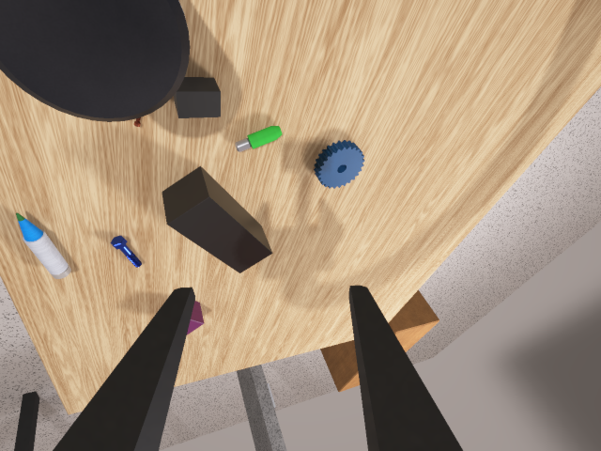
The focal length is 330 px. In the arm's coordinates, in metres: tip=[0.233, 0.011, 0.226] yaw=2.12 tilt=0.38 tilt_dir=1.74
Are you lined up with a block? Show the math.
Block: at (198, 98)
Going straight down, the gripper lands at: (183, 53)
Offset right in the image ≈ 0.001 m
Offset up in the image ≈ -0.023 m
Image right, in the arm's axes = (cos(yaw), sin(yaw)) = (cos(2.12), sin(2.12)) = (-0.522, 0.853)
Image up, in the arm's axes = (-sin(yaw), cos(yaw)) = (-0.853, -0.522)
Move = offset right × image right + offset up × image up = 0.001 × (-0.522, 0.853) + (-0.023) × (-0.853, -0.522) = (0.019, 0.013) m
New position = tip + move = (0.233, 0.011) + (0.019, 0.013) = (0.252, 0.024) m
Distance to move = √(0.019² + 0.013²) = 0.023 m
Lined up (within 0.02 m)? 0.023 ≥ 0.02, so no
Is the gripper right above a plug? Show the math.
Plug: at (259, 138)
Going straight down, the gripper lands at: (183, 53)
Offset right in the image ≈ 0.046 m
Offset up in the image ≈ -0.078 m
Image right, in the arm's axes = (cos(yaw), sin(yaw)) = (cos(2.12), sin(2.12)) = (-0.522, 0.853)
Image up, in the arm's axes = (-sin(yaw), cos(yaw)) = (-0.853, -0.522)
Move = offset right × image right + offset up × image up = 0.046 × (-0.522, 0.853) + (-0.078) × (-0.853, -0.522) = (0.043, 0.080) m
New position = tip + move = (0.233, 0.011) + (0.043, 0.080) = (0.276, 0.091) m
Distance to move = √(0.043² + 0.080²) = 0.091 m
Lined up (within 0.02 m)? 0.091 ≥ 0.02, so no
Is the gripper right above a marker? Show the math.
Marker: at (43, 248)
Going straight down, the gripper lands at: (183, 53)
Offset right in the image ≈ -0.166 m
Offset up in the image ≈ -0.139 m
Image right, in the arm's axes = (cos(yaw), sin(yaw)) = (cos(2.12), sin(2.12)) = (-0.522, 0.853)
Image up, in the arm's axes = (-sin(yaw), cos(yaw)) = (-0.853, -0.522)
Move = offset right × image right + offset up × image up = -0.166 × (-0.522, 0.853) + (-0.139) × (-0.853, -0.522) = (0.205, -0.069) m
New position = tip + move = (0.233, 0.011) + (0.205, -0.069) = (0.438, -0.058) m
Distance to move = √(0.205² + (-0.069)²) = 0.216 m
Lined up (within 0.02 m)? 0.216 ≥ 0.02, so no
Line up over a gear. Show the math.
Gear: at (339, 163)
Going straight down, the gripper lands at: (183, 53)
Offset right in the image ≈ 0.132 m
Offset up in the image ≈ -0.130 m
Image right, in the arm's axes = (cos(yaw), sin(yaw)) = (cos(2.12), sin(2.12)) = (-0.522, 0.853)
Image up, in the arm's axes = (-sin(yaw), cos(yaw)) = (-0.853, -0.522)
Move = offset right × image right + offset up × image up = 0.132 × (-0.522, 0.853) + (-0.130) × (-0.853, -0.522) = (0.042, 0.180) m
New position = tip + move = (0.233, 0.011) + (0.042, 0.180) = (0.275, 0.191) m
Distance to move = √(0.042² + 0.180²) = 0.185 m
Lined up to begin with (within 0.02 m)? 0.185 ≥ 0.02, so no
